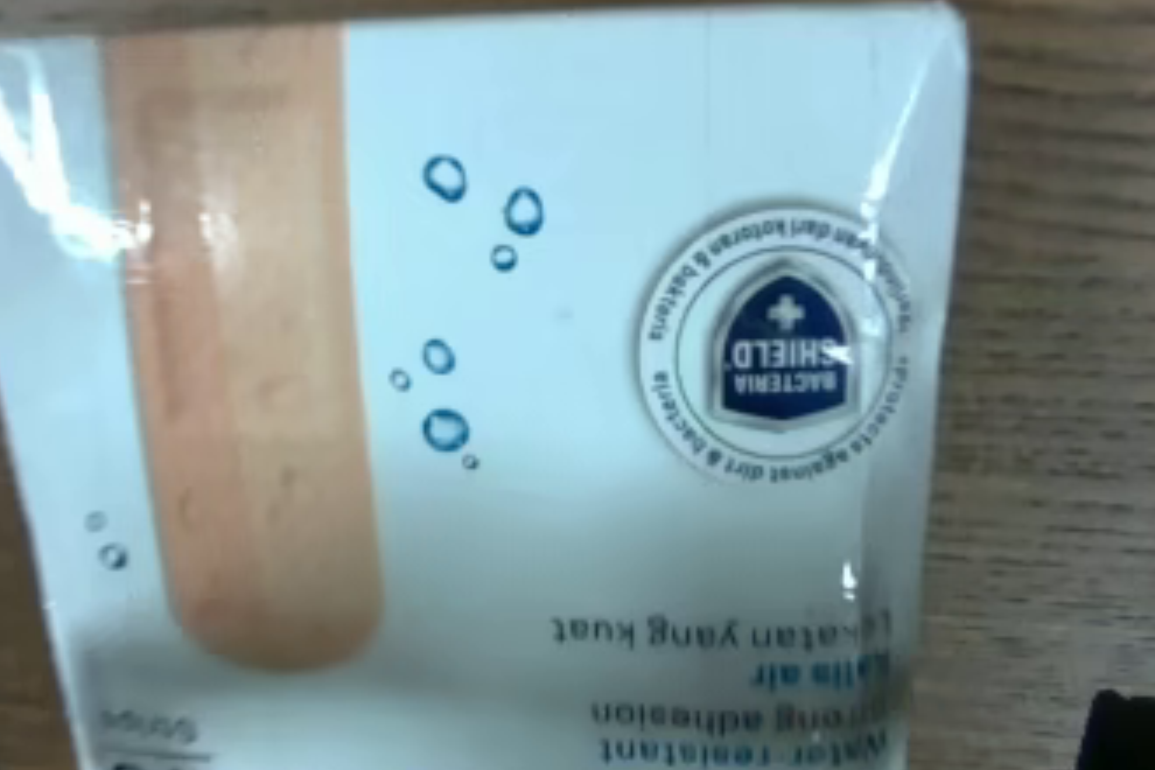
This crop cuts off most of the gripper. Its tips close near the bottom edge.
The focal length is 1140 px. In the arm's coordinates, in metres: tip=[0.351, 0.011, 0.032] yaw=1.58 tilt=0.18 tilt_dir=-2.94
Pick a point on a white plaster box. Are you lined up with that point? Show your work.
White plaster box: at (502, 404)
Where the gripper would land: (563, 723)
Error right in the image ≈ -0.005 m
Error up in the image ≈ 0.029 m
Image right, in the arm's axes = (cos(yaw), sin(yaw)) = (cos(1.58), sin(1.58)) = (-0.009, 1.000)
Image up, in the arm's axes = (-sin(yaw), cos(yaw)) = (-1.000, -0.009)
Move = error right · image right + error up · image up = -0.005 · (-0.009, 1.000) + 0.029 · (-1.000, -0.009) = (-0.029, -0.005) m
New position = tip + move = (0.351, 0.011) + (-0.029, -0.005) = (0.322, 0.006) m
Length of the move = √((-0.029)² + (-0.005)²) = 0.029 m
Lined up (within 0.02 m)? 0.029 ≥ 0.02, so no
